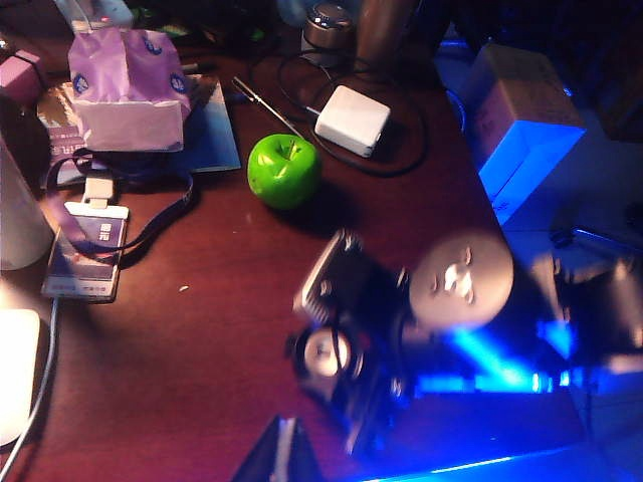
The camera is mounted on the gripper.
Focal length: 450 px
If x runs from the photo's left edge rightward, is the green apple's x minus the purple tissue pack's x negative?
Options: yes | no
no
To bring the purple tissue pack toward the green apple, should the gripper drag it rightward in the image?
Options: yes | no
yes
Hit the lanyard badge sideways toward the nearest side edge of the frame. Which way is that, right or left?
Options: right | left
left
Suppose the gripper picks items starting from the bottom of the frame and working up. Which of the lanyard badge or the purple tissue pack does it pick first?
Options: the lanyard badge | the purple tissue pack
the lanyard badge
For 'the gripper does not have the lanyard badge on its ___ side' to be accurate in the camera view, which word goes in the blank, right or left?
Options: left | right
right
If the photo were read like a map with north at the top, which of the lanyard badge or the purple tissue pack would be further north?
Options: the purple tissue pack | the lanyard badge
the purple tissue pack
